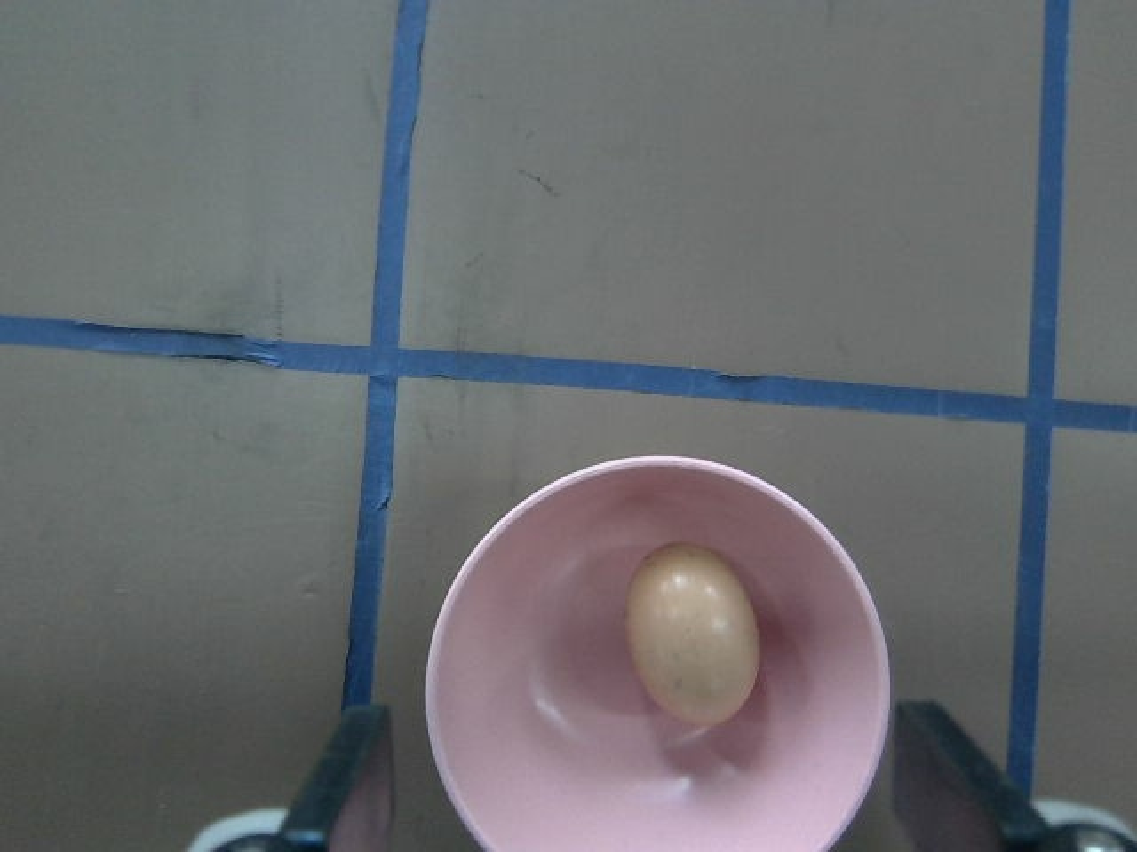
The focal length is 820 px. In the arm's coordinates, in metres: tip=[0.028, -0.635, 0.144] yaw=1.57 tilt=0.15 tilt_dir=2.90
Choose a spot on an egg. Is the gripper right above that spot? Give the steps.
Egg: pixel (688, 616)
Where the gripper would land: (596, 606)
Offset right in the image: about 0.028 m
Offset up in the image: about 0.001 m
Image right, in the arm's axes = (cos(yaw), sin(yaw)) = (cos(1.57), sin(1.57)) = (0.001, 1.000)
Image up, in the arm's axes = (-sin(yaw), cos(yaw)) = (-1.000, 0.001)
Move = offset right * image right + offset up * image up = 0.028 * (0.001, 1.000) + 0.001 * (-1.000, 0.001) = (-0.001, 0.028) m
Target = tip + move = (0.028, -0.635) + (-0.001, 0.028) = (0.027, -0.607) m
Distance to move = sqrt((-0.001)^2 + 0.028^2) = 0.028 m
Lined up (within 0.02 m)? 0.028 >= 0.02, so no
